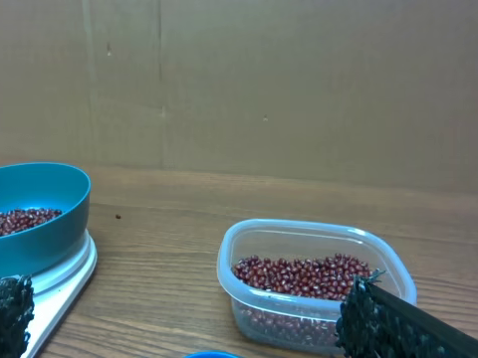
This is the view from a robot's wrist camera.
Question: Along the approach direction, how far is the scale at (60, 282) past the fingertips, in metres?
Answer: 0.177 metres or so.

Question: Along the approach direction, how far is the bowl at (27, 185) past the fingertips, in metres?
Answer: 0.295 metres or so.

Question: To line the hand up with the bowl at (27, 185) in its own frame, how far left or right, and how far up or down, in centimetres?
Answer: Shift 21.1 centimetres to the left and 10.8 centimetres down.

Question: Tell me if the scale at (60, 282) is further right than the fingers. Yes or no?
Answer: No.

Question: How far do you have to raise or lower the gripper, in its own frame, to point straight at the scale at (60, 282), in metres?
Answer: Go 0.159 metres down.

